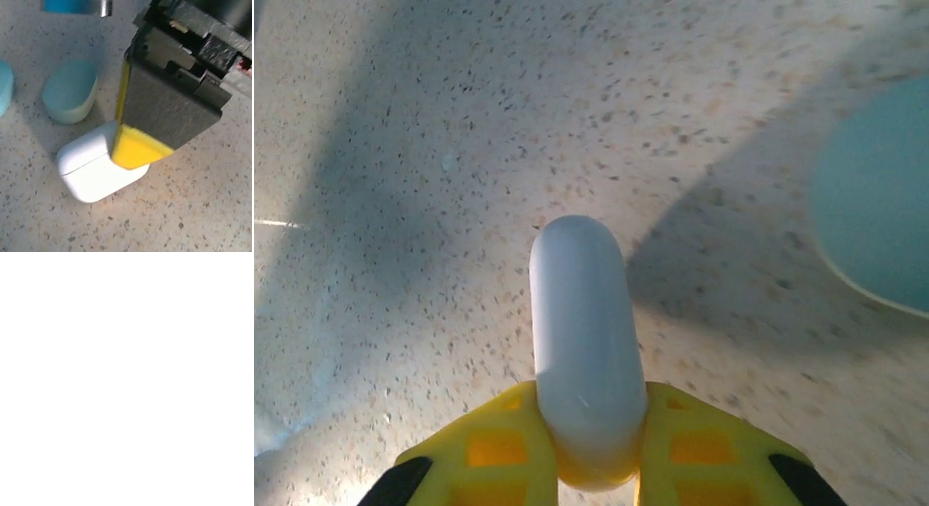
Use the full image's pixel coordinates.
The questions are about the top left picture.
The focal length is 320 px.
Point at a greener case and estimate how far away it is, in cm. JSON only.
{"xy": [69, 90], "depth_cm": 26.1}
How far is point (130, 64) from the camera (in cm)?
16.9
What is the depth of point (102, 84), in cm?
29.7
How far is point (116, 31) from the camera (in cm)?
34.4
